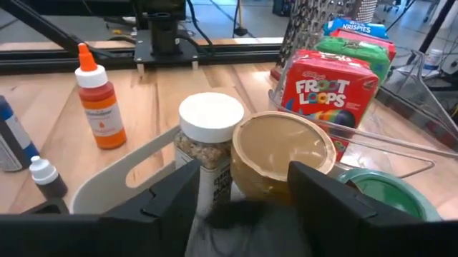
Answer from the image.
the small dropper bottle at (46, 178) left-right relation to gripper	Left.
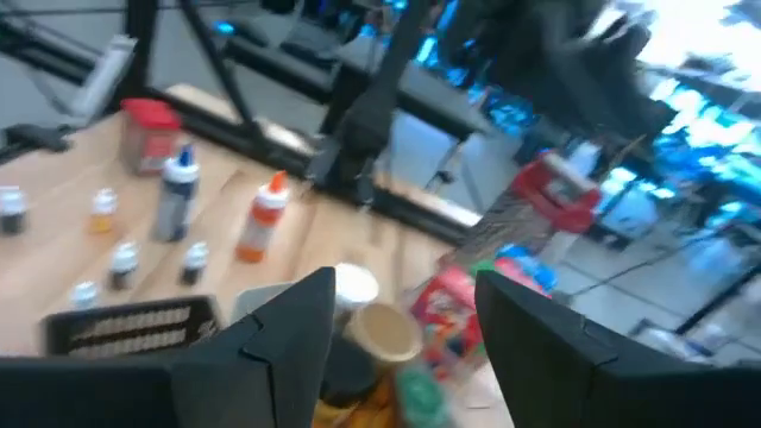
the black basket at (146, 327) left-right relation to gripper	Left.
